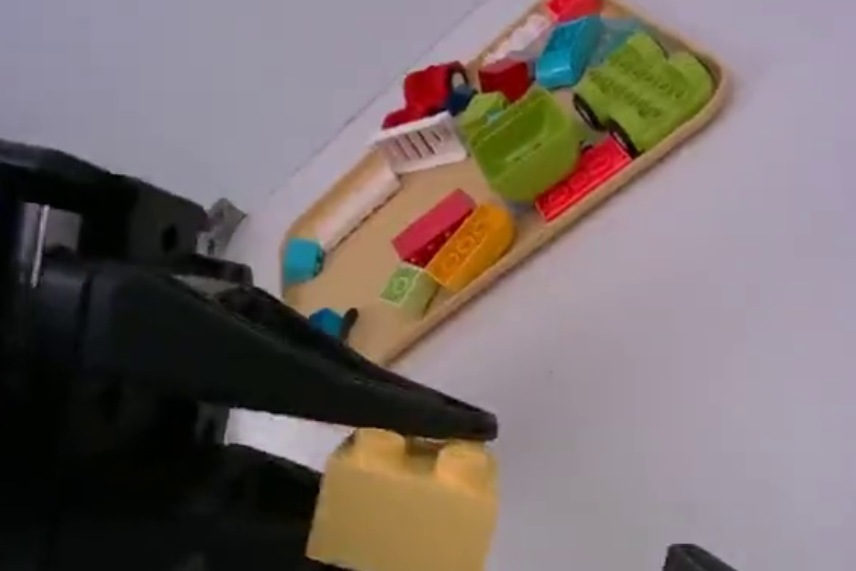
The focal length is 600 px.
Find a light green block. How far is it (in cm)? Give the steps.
Position in the image: (408, 291)
Endpoints: (398, 309), (422, 270)
Span in the image = √((422 - 398)² + (309 - 270)²) = 46 px
Real span ≈ 3.2 cm
Depth = focal length × real span / span in the image = 600 × 3.2 / 46 = 41.7 cm
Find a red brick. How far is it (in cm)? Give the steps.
Position in the image: (584, 176)
Endpoints: (538, 207), (624, 145)
Span in the image = √((624 - 538)² + (207 - 145)²) = 106 px
Real span ≈ 6.5 cm
Depth = focal length × real span / span in the image = 600 × 6.5 / 106 = 36.8 cm
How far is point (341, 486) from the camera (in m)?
0.106
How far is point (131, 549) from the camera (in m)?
0.112
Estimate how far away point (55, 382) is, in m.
0.106
